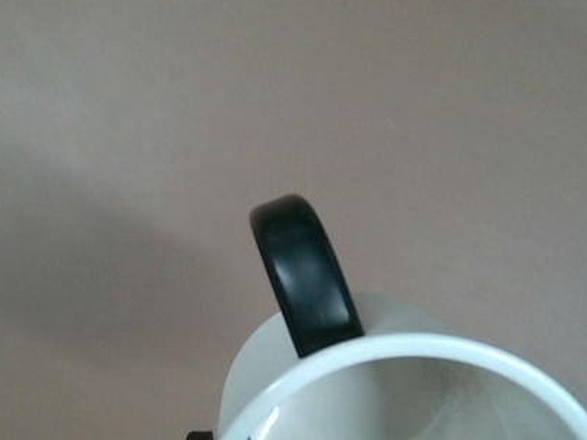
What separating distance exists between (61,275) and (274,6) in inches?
9.78

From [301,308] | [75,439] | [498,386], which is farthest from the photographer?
[75,439]

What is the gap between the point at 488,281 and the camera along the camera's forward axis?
1.333 feet

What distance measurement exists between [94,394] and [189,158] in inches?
7.35

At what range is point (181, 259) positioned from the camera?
1.311 ft

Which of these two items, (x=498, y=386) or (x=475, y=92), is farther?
(x=475, y=92)

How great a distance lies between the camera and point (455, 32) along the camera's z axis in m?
0.418

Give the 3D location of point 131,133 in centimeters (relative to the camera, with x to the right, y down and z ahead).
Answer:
(-11.8, -6.3, 40.5)

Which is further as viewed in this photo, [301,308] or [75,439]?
[75,439]

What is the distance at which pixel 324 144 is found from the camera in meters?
0.409

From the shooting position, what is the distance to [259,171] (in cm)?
40.6

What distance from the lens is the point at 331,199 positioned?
0.406 m

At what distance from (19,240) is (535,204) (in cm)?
37.4

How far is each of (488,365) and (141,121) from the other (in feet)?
1.126

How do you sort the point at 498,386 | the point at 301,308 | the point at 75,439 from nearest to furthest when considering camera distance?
the point at 301,308 < the point at 498,386 < the point at 75,439

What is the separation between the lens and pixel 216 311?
39.8 cm

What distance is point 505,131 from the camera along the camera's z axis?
16.29 inches

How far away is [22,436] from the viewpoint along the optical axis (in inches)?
15.19

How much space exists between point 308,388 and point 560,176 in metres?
0.312

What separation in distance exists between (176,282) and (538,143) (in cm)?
27.7

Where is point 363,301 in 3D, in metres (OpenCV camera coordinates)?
(0.018, 0.022, 0.149)

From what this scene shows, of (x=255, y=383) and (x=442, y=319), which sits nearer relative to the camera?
(x=255, y=383)

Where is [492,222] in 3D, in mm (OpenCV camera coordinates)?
(141, 2, 409)
